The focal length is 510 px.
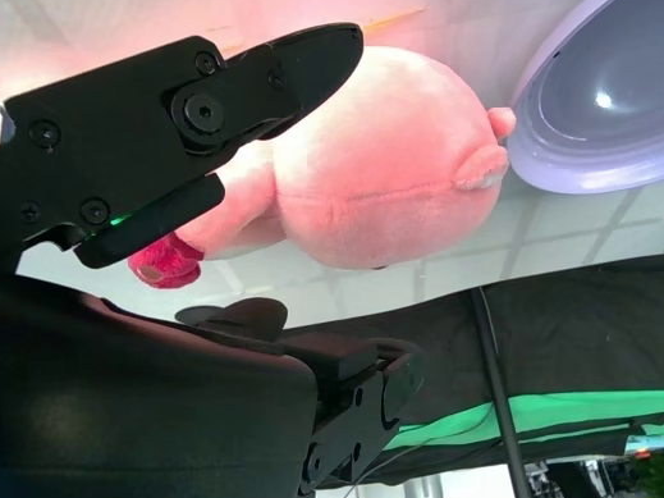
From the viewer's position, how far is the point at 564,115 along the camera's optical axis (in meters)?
0.31

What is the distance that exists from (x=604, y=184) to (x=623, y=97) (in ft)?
0.20

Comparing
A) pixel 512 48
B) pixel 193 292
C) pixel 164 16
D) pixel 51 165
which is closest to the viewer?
pixel 51 165

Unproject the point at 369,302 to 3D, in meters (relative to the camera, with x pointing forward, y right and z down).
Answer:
(0.561, 0.041, 0.060)

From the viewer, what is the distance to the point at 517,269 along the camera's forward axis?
0.54 meters

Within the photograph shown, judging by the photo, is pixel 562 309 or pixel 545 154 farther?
pixel 562 309

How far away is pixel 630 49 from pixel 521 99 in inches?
2.56

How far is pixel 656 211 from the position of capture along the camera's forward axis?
451 mm

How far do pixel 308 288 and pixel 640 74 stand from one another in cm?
32.1

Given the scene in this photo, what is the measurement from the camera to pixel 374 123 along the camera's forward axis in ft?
0.73

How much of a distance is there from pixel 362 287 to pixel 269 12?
13.03 inches

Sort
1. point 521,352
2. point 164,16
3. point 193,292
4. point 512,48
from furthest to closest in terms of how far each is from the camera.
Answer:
point 521,352 → point 193,292 → point 512,48 → point 164,16

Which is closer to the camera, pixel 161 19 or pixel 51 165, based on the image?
pixel 51 165

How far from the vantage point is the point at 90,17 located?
213 mm

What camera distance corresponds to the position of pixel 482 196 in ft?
0.77

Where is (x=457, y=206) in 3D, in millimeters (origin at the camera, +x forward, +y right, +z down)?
(233, 58, -19)

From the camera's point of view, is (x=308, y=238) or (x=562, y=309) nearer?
(x=308, y=238)

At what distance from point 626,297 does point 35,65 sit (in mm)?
899

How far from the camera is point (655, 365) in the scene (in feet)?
2.63

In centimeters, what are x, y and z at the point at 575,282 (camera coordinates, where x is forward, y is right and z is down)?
(86.1, 41.7, 5.7)

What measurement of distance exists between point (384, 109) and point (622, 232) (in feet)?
1.20

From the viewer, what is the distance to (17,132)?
0.07m

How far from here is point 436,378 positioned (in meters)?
0.87
